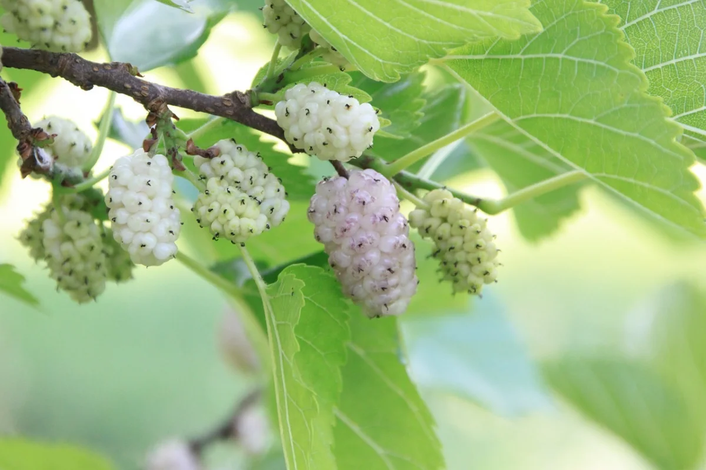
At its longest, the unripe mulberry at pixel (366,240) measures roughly two centimetres.
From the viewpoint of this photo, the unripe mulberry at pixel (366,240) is fifteen centimetres away.
